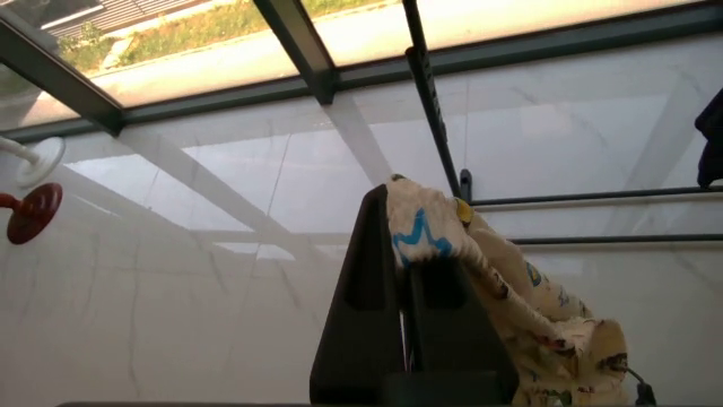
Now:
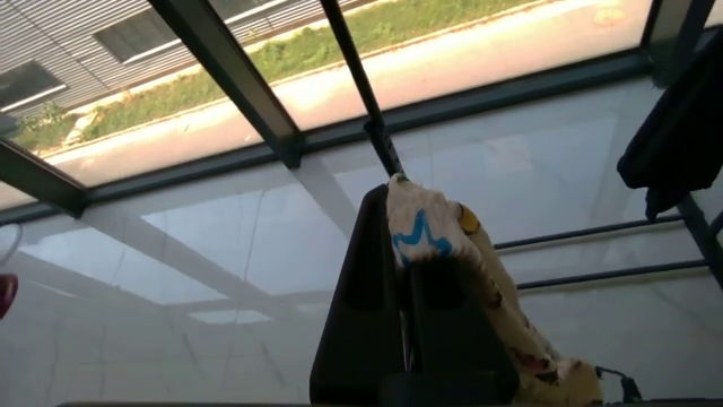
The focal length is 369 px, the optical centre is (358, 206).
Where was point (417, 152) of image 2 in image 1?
[454, 97]
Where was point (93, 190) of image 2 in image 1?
[130, 111]
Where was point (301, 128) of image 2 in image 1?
[336, 63]
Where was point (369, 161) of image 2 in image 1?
[403, 104]
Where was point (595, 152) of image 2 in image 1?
[647, 112]
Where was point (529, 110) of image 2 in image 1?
[580, 63]
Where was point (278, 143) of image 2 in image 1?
[313, 76]
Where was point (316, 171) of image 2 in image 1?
[348, 109]
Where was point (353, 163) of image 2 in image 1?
[386, 105]
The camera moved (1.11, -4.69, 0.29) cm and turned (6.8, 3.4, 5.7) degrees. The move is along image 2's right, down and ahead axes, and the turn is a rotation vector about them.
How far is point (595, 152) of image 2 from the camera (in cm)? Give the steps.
Same point in image 1: (647, 112)
Lens distortion: small
Without the rotation = (647, 112) rotated by (-6.8, -3.4, -5.7) degrees = (599, 135)
Parallax in y = 135 - 152 = -17 px
Pixels from centre = 135 - 206 = -71 px
Depth = (focal length * move down - pixels from centre * move ahead) / parallax = (369 * (-4.69) - (-71) * 0.29) / (-17) = (-1730.61 - (-20.59)) / (-17) = -1710.02 / (-17) = 100.6 cm
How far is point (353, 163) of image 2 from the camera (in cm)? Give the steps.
Same point in image 1: (386, 105)
Lens distortion: small
Without the rotation = (386, 105) rotated by (-6.8, -3.4, -5.7) degrees = (356, 150)
Parallax in y = 150 - 163 = -13 px
Pixels from centre = 150 - 206 = -56 px
Depth = (focal length * move down - pixels from centre * move ahead) / parallax = (369 * (-4.69) - (-56) * 0.29) / (-13) = (-1730.61 - (-16.24)) / (-13) = -1714.37 / (-13) = 131.9 cm
